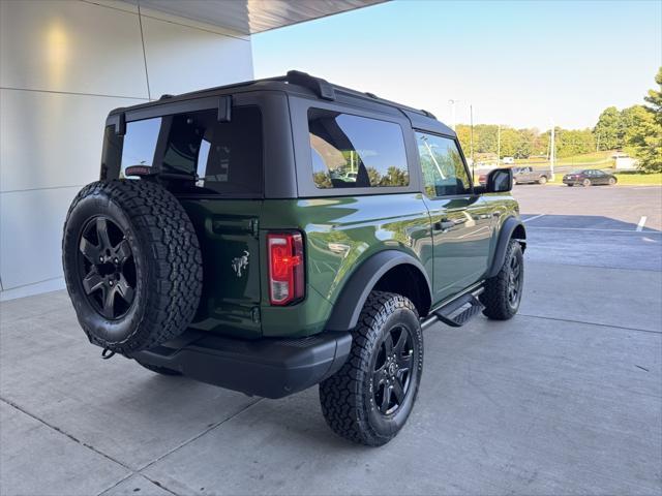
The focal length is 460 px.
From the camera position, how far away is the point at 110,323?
220 centimetres

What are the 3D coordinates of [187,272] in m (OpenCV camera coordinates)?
(-0.65, 0.11, 2.07)

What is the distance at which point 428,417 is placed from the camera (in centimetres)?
282

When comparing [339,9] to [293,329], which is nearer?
[293,329]

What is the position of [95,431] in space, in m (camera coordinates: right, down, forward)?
(-1.43, 1.12, 2.78)

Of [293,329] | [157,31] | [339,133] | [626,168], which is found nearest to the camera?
[293,329]

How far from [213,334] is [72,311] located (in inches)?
164

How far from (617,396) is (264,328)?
2438mm

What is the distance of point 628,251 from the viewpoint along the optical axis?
8.15m

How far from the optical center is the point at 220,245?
86.4 inches

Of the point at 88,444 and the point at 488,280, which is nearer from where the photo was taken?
the point at 88,444

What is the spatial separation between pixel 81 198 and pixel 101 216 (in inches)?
8.2

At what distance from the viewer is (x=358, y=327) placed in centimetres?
241

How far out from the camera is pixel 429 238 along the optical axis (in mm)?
3043

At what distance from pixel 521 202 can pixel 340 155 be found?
20.5 m

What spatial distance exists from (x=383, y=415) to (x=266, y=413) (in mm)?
830

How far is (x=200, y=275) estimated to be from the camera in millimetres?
2121

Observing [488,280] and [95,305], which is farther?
[488,280]

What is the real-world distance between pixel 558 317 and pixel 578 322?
213 mm

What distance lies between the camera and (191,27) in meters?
8.44

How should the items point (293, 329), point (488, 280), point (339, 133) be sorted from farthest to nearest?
point (488, 280) > point (339, 133) > point (293, 329)

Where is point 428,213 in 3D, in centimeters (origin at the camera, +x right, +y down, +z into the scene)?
(66, -23, 308)

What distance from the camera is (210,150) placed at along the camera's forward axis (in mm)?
2312
